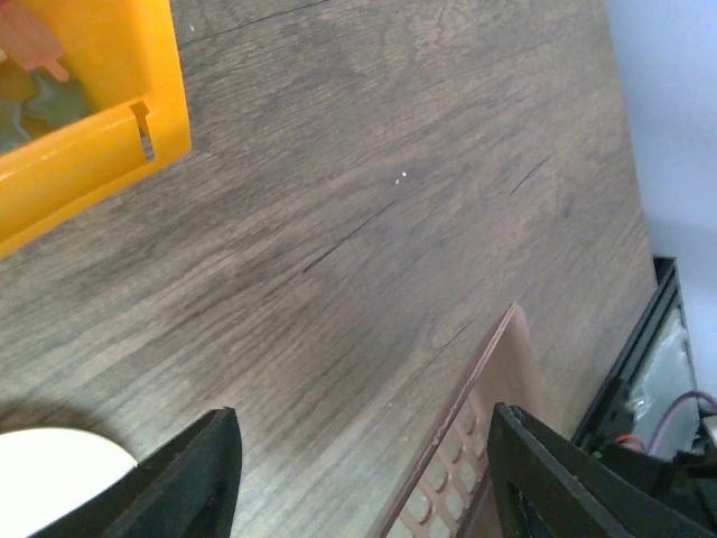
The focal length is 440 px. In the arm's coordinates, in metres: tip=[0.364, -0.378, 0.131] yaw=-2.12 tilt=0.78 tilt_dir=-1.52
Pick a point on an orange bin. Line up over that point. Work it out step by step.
Orange bin: at (120, 45)
Going straight down, the gripper lands at: (189, 349)
Error right in the image: about -0.034 m
Error up in the image: about 0.100 m
Image right, in the arm's axes = (cos(yaw), sin(yaw)) = (cos(-2.12), sin(-2.12)) = (-0.522, -0.853)
Image up, in the arm's axes = (-sin(yaw), cos(yaw)) = (0.853, -0.522)
Move = error right * image right + error up * image up = -0.034 * (-0.522, -0.853) + 0.100 * (0.853, -0.522) = (0.103, -0.023) m
Target = tip + move = (0.364, -0.378) + (0.103, -0.023) = (0.467, -0.401) m
Length of the move = sqrt(0.103^2 + (-0.023)^2) = 0.106 m
Lined up before moving (within 0.02 m)? 0.106 >= 0.02, so no
